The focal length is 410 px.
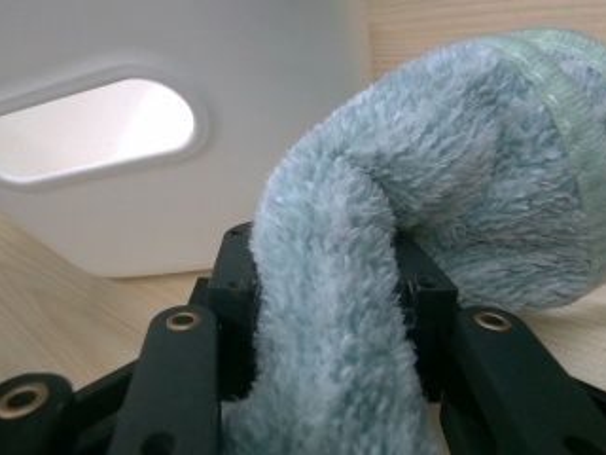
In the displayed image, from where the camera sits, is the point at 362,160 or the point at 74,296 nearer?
the point at 362,160

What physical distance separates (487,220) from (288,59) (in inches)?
2.72

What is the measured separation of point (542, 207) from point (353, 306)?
0.044 meters

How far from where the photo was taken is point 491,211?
0.086 metres

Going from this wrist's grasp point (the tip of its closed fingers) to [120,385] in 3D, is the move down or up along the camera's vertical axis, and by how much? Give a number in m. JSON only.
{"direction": "down", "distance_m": 0.020}

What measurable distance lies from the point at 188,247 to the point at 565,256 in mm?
148

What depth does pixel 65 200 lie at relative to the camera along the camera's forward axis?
0.536 feet

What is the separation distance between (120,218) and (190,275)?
50mm

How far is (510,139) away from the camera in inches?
3.18

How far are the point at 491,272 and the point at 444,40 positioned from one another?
0.719 feet

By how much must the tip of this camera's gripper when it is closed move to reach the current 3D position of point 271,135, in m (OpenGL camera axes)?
(-0.011, 0.034, -0.012)

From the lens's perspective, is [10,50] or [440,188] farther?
[10,50]

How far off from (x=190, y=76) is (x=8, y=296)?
0.207 metres

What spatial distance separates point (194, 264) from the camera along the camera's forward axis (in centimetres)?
19.9

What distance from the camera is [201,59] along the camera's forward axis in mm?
115

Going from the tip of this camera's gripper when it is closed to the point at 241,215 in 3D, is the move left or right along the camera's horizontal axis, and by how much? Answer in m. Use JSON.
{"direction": "left", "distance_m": 0.027}

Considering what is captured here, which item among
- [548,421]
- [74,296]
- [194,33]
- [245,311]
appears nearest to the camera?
[548,421]

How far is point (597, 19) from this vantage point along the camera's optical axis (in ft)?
0.772

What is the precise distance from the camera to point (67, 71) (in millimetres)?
116

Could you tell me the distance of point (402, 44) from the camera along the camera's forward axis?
27.5 centimetres

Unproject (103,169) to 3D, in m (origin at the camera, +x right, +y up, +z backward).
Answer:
(-0.075, 0.022, -0.149)

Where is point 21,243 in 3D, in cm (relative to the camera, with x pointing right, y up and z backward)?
(-19.1, -1.1, -26.5)

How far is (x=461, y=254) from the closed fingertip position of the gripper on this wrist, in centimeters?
3.9

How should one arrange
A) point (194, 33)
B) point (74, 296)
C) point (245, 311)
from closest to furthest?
point (245, 311)
point (194, 33)
point (74, 296)

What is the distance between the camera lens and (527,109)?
7.9 cm

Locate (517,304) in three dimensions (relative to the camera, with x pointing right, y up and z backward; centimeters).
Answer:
(4.8, -1.7, -9.5)

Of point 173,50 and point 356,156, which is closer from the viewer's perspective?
point 356,156
